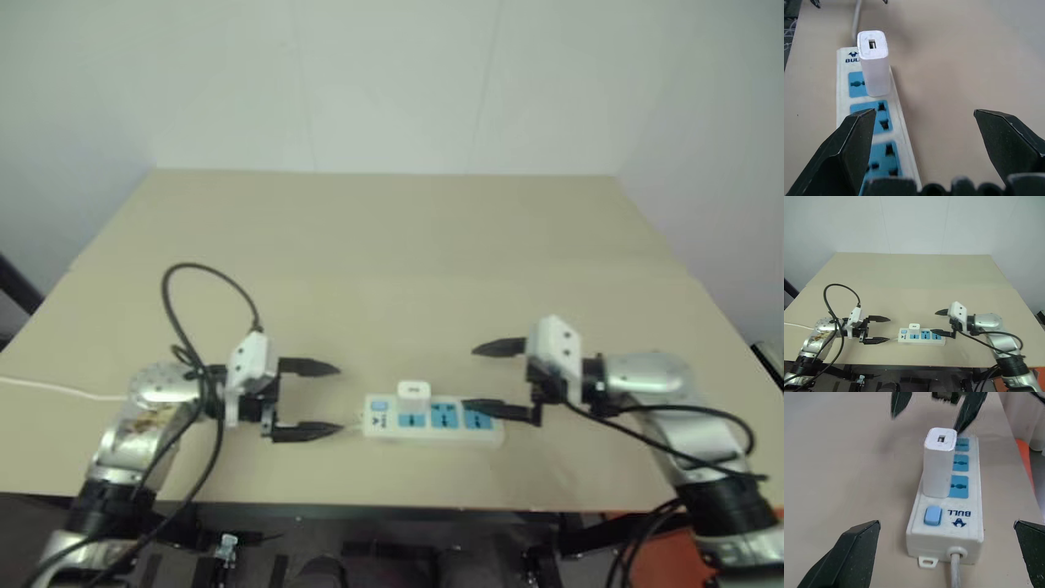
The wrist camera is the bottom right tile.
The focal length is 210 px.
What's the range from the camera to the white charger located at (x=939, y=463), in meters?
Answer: 0.154 m, roughly.
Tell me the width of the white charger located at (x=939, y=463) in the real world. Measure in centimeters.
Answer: It's about 2.2 cm across.
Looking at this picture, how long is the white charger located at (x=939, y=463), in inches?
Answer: About 2.3 in.
